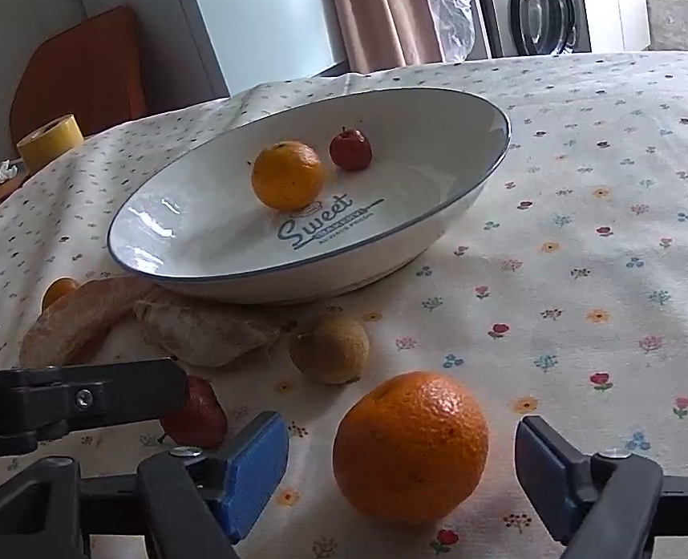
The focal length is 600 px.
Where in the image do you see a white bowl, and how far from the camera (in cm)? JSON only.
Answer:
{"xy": [463, 137], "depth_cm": 29.9}

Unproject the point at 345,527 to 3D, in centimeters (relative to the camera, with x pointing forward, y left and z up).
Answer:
(16.4, 0.1, -7.2)

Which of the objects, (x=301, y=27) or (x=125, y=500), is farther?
(x=301, y=27)

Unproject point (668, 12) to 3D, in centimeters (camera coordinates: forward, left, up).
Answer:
(219.0, -141.9, 120.4)

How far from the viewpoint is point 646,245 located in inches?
8.76

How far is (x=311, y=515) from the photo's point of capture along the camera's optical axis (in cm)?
17.1

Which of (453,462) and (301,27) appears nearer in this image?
(453,462)

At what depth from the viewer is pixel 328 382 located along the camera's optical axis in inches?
8.31

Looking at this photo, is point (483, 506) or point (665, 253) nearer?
point (483, 506)

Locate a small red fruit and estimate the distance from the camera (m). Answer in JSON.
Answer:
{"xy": [350, 148], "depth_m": 0.342}

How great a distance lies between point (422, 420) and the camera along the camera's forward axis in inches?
5.30

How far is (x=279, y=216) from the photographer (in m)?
0.325

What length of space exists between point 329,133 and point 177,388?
238 mm

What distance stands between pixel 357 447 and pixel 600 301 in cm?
11.8

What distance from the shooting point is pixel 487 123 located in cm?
28.4

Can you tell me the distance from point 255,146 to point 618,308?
0.823 feet

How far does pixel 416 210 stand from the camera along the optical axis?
28.8 cm

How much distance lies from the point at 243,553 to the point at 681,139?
291 millimetres

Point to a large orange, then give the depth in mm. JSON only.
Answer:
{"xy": [411, 446], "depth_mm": 134}

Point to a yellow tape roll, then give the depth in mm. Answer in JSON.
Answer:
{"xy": [50, 139], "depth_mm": 622}

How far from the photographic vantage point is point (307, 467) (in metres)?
0.187

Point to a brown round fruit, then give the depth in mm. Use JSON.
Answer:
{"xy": [331, 347], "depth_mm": 207}
